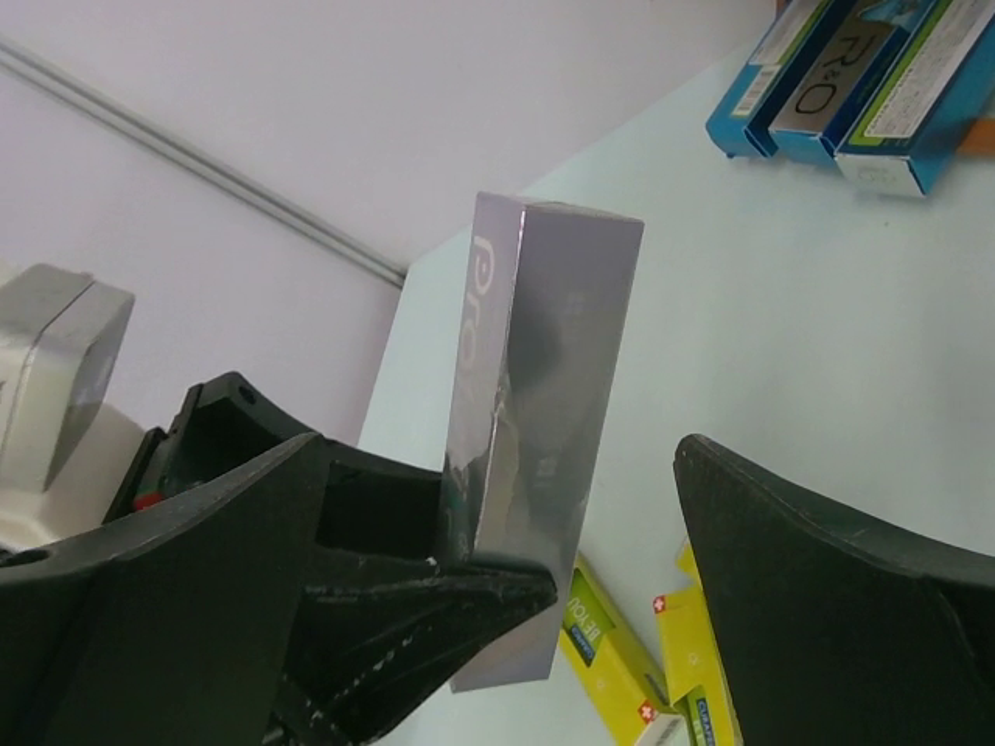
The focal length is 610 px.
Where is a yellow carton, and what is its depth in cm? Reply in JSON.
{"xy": [619, 676], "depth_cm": 38.7}
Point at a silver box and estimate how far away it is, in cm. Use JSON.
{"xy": [551, 271], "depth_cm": 16.2}
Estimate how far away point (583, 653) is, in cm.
41.9
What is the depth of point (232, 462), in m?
0.20
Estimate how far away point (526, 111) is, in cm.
71.4
